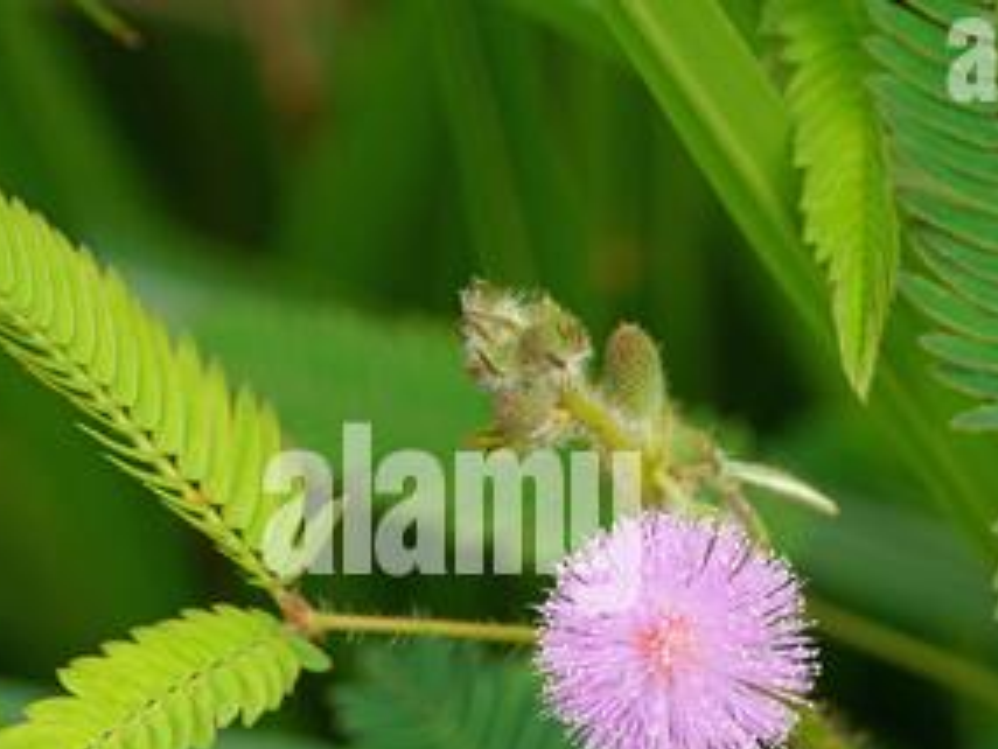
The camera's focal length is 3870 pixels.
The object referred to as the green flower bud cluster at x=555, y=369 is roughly 1.5 centimetres long.
